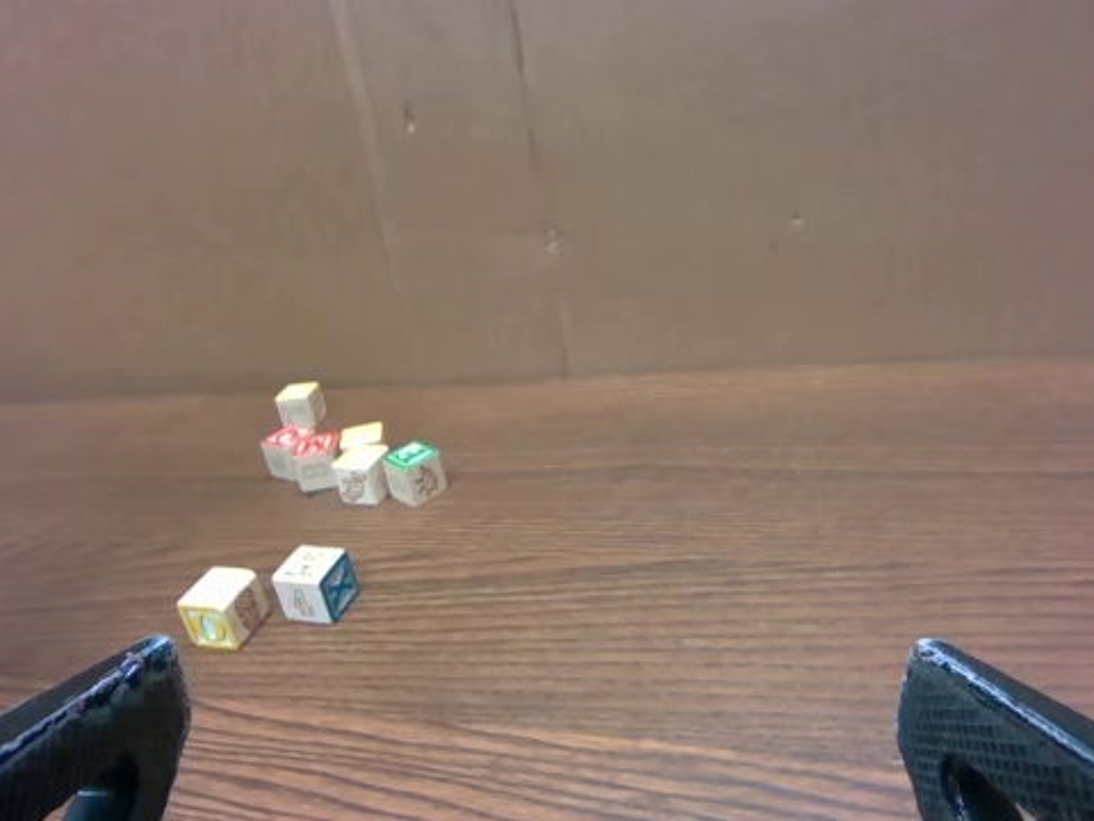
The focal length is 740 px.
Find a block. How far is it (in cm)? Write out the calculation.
Pixel: (222, 605)
Endpoints: (193, 640), (256, 577)
Apparent size = √((256 - 193)² + (640 - 577)²) = 89 px
Real size ≈ 4.8 cm
Distance from the camera = focal length × real size / apparent size = 740 × 4.8 / 89 = 39.9 cm
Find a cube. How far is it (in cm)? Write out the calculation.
Pixel: (411, 466)
Endpoints: (405, 444), (424, 501)
Apparent size = √((424 - 405)² + (501 - 444)²) = 60 px
Real size ≈ 4.0 cm
Distance from the camera = focal length × real size / apparent size = 740 × 4.0 / 60 = 49.3 cm
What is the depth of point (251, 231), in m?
0.676
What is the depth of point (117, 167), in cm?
68.6
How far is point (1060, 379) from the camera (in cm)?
51.5
